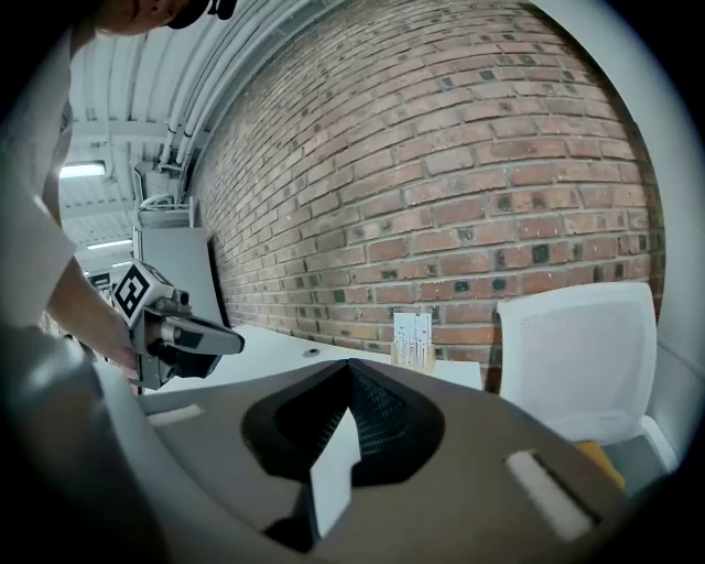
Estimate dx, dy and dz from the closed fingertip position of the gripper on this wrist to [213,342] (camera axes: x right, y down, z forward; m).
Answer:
(-0.151, 0.018, 0.046)

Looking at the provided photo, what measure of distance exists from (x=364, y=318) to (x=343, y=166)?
1.515 ft

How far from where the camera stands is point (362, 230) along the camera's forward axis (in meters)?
0.444

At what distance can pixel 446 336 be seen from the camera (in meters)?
0.375

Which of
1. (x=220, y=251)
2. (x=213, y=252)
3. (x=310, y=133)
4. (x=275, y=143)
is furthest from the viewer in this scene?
(x=213, y=252)

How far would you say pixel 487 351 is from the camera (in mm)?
323

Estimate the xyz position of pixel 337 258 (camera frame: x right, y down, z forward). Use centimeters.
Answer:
(-4.1, -6.7, 50.4)

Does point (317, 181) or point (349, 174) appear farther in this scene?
point (317, 181)

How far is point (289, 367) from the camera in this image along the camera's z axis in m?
0.448

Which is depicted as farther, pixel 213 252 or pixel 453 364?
pixel 213 252

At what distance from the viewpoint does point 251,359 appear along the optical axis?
51.7 cm

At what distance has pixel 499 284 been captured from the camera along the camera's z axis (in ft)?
0.962

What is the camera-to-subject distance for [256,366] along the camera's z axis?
0.469 m

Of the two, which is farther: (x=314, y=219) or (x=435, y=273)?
(x=314, y=219)

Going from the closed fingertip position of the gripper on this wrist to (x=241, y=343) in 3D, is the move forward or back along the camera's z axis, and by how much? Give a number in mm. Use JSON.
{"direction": "forward", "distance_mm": 74}

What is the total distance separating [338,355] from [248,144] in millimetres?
1135

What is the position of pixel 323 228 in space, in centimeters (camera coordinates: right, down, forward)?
(-8.8, -16.5, 51.4)

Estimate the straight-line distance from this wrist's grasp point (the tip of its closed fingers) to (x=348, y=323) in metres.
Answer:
0.432

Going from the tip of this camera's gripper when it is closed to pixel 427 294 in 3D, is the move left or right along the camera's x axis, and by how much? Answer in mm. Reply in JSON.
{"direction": "right", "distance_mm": 195}

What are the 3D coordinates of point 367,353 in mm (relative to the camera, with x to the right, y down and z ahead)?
(49, 218, 471)

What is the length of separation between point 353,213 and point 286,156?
40.5 cm

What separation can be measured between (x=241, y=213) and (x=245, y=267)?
1.001 ft

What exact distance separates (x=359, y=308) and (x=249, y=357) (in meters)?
0.454

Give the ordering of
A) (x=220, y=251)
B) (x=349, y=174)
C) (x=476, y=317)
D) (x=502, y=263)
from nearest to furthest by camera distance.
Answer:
(x=502, y=263) < (x=476, y=317) < (x=349, y=174) < (x=220, y=251)

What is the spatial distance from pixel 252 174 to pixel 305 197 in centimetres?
44.9

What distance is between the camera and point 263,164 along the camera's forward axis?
629mm

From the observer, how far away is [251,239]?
30.11 inches
